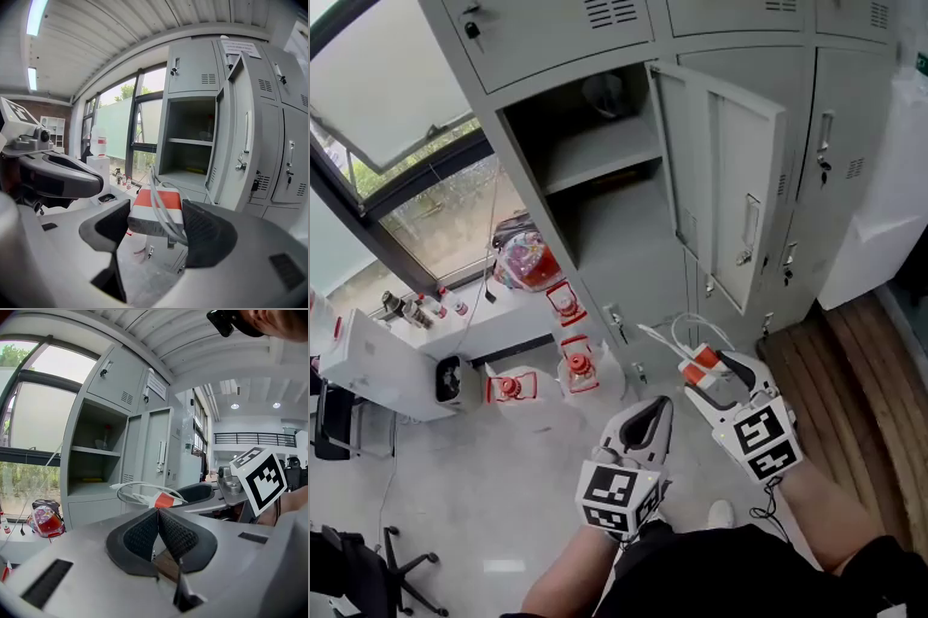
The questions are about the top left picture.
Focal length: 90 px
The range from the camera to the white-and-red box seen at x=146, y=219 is 7 centimeters.
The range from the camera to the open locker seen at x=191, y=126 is 70 centimeters.
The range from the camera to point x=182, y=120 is 73 centimeters.
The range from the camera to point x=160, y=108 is 133 centimeters.
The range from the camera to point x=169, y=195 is 10 centimeters.
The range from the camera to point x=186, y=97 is 39 centimeters.
